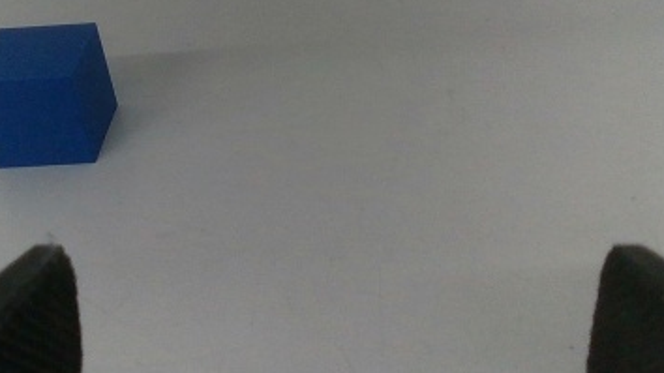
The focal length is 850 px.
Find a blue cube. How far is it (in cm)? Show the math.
Pixel: (38, 81)
Opposite edges: (35, 26), (43, 163)
Size in the image = √((43 − 35)² + (163 − 26)²) = 137 px
True size ≈ 6.9 cm
Depth = focal length × true size ÷ size in the image = 850 × 6.9 ÷ 137 = 42.8 cm
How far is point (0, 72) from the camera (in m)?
0.397
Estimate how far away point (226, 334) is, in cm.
31.7
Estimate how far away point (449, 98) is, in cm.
43.7
